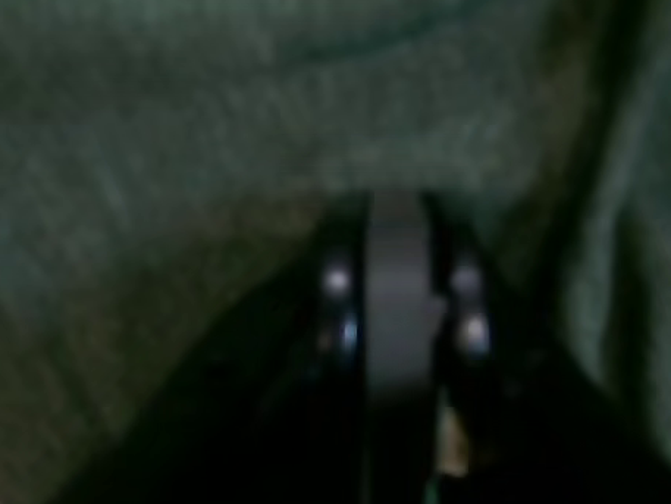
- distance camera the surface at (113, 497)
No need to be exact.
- 7 cm.
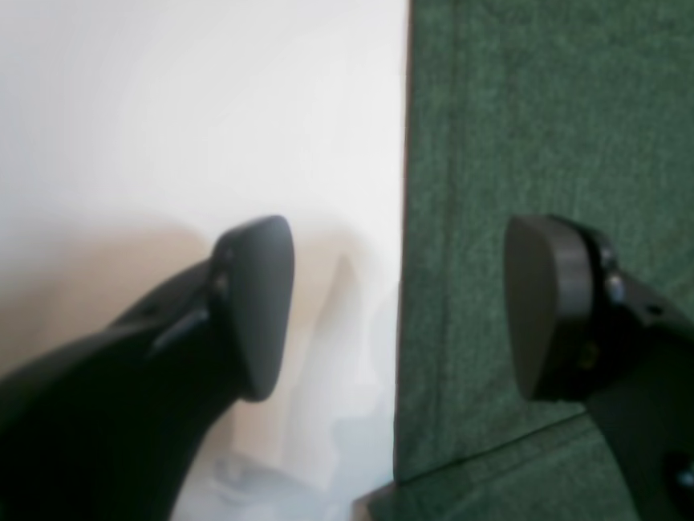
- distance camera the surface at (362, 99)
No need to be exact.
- 16 cm.
